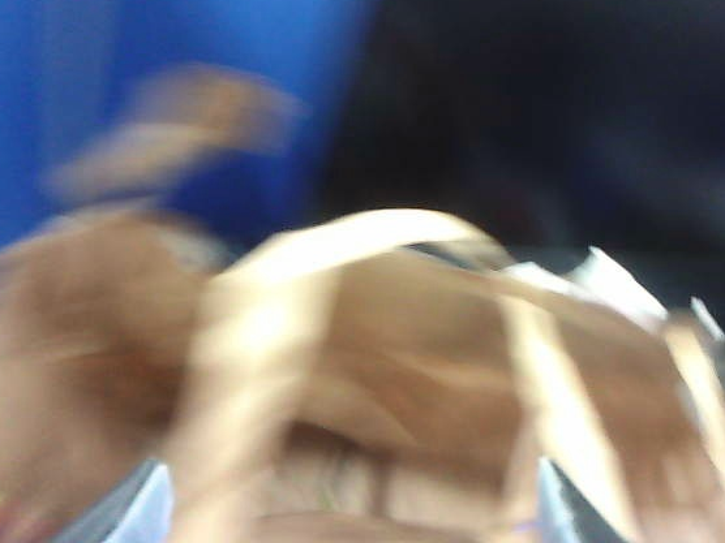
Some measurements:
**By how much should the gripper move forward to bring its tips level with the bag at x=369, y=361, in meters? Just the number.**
0.181

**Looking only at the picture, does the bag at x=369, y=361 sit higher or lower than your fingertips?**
higher

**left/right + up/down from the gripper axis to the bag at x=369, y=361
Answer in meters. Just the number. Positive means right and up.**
[-0.013, -0.137]

